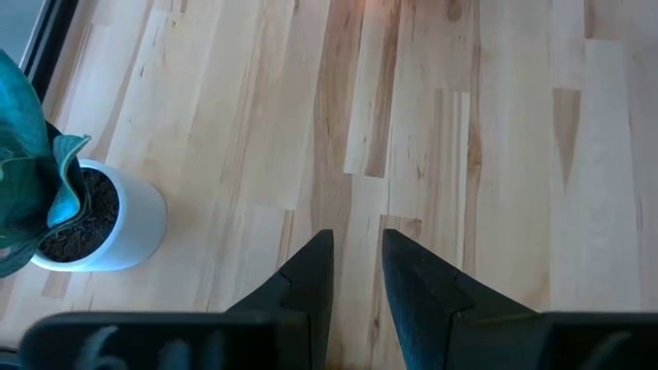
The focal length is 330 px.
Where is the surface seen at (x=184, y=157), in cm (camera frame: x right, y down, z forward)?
(-16.4, -3.4, 37.0)

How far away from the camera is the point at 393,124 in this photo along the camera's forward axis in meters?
0.37

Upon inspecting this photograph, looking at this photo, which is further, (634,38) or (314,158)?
(634,38)

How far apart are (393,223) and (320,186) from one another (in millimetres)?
87

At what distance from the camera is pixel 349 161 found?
1.198 ft

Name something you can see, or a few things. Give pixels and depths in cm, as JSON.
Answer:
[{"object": "plant pot", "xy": [103, 218], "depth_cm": 28.9}]

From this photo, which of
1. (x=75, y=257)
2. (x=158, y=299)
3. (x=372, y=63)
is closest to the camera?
(x=75, y=257)

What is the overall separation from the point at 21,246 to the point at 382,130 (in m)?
0.32

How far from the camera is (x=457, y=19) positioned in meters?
0.40

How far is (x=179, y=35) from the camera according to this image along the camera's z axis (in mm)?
405

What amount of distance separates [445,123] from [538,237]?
154 mm

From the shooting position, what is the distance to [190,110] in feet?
1.26

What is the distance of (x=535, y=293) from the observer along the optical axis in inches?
13.01

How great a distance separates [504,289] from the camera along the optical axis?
1.089ft

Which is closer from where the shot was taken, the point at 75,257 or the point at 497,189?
the point at 75,257

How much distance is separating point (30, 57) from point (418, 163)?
18.40 inches

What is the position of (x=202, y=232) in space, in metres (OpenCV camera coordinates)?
(-0.137, 0.047, 0.351)

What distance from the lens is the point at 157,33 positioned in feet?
1.33
